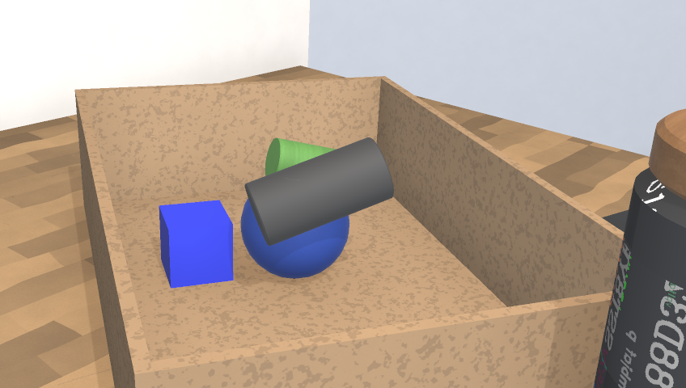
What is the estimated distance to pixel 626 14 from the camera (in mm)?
2979

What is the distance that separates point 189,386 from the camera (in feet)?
0.772

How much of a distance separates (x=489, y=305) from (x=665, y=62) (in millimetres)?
2923

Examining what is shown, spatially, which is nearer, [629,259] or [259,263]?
[629,259]

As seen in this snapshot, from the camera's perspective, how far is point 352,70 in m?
3.013

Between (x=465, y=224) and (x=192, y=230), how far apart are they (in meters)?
0.149

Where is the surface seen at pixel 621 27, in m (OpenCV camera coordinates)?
(1.021, -0.609, 2.998)

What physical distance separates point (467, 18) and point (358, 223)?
258.0cm

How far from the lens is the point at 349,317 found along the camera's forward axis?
40.0cm

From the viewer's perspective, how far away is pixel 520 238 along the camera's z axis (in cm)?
39.9

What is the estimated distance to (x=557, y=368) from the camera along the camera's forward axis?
0.284m

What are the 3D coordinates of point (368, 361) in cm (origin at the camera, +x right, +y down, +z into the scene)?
(0.8, 5.2, 25.4)

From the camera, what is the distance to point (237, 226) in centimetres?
49.0

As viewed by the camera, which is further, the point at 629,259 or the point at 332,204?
the point at 332,204

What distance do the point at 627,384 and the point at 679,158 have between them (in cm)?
7.1

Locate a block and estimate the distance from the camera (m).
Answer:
[196, 243], 0.413 m

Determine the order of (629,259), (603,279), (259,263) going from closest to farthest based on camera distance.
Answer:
(629,259), (603,279), (259,263)

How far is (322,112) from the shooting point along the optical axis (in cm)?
54.1
